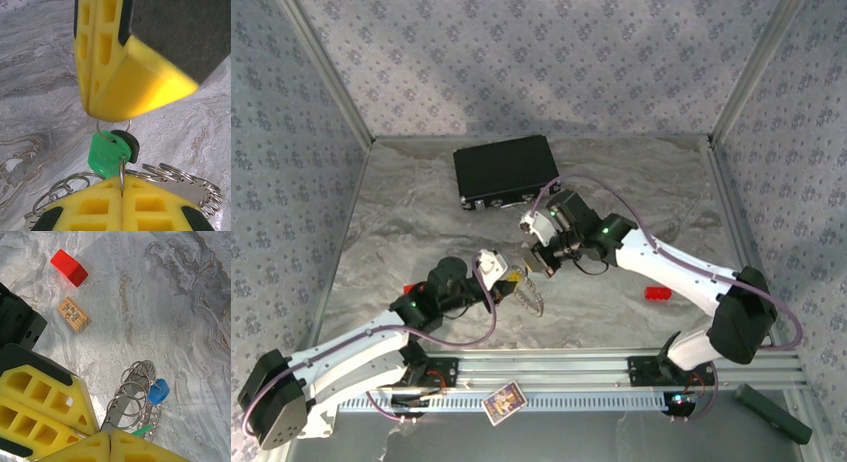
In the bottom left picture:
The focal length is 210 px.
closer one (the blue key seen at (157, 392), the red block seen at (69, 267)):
the blue key
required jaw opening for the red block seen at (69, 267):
31 millimetres
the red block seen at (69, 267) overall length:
64 millimetres
